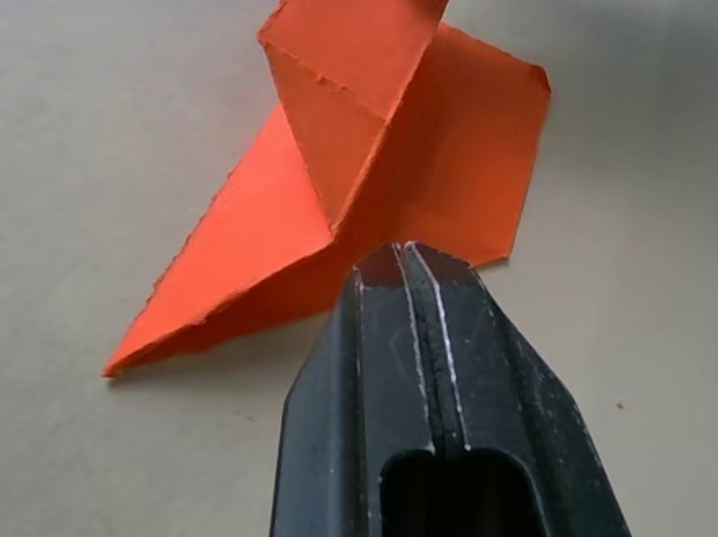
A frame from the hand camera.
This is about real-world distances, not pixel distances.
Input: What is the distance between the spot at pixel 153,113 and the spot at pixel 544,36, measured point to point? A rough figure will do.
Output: 136 millimeters or so.
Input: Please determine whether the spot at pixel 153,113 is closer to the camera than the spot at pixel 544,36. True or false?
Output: true
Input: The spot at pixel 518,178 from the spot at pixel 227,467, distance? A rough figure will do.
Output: Somewhere around 111 millimeters.
